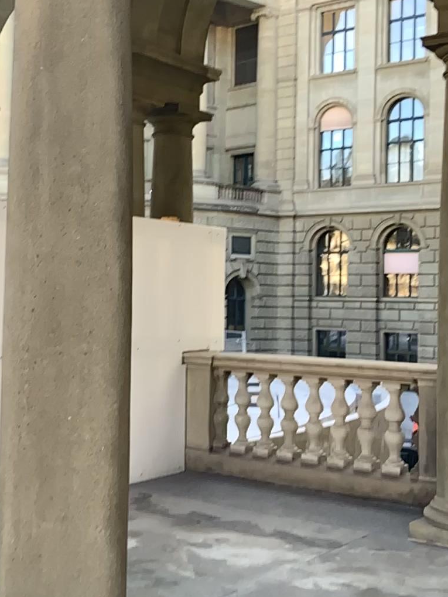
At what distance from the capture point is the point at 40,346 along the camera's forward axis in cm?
288

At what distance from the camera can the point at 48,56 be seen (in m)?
2.87

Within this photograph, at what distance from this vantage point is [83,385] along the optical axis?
2.83 metres

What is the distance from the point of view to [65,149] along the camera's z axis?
2845 millimetres

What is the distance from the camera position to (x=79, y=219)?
2.83 metres

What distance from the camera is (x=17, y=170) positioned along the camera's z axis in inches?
116

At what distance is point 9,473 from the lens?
2.91 meters

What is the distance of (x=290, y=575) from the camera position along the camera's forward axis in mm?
4800
